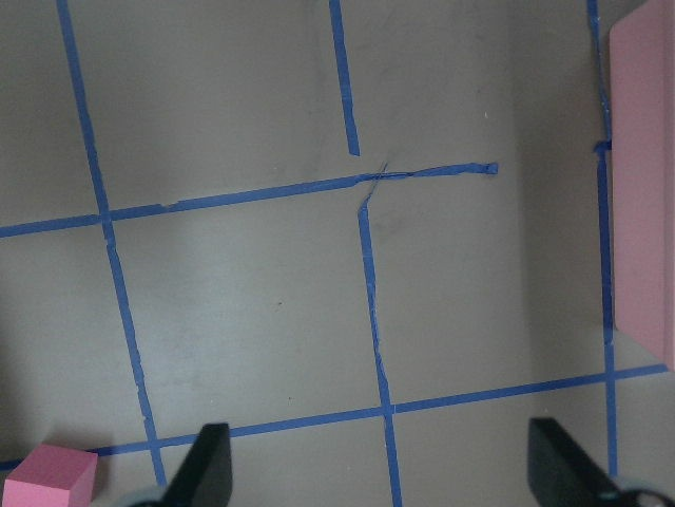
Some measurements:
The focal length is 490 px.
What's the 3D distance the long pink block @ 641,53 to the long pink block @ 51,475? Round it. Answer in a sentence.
Measured point to point, the long pink block @ 641,53 and the long pink block @ 51,475 are 67 cm apart.

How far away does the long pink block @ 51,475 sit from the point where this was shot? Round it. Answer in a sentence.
The range from the camera to the long pink block @ 51,475 is 48 cm.

